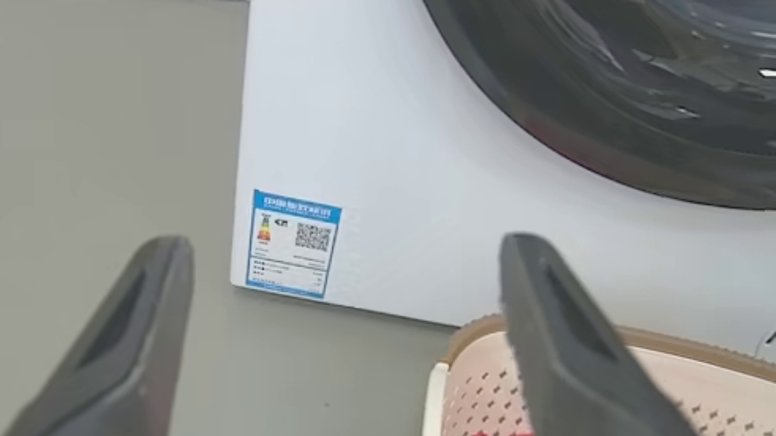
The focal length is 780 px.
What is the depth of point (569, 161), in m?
0.528
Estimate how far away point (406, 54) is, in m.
0.527
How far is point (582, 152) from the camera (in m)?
0.521
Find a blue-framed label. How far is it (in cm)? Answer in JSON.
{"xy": [293, 228], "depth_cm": 66.2}
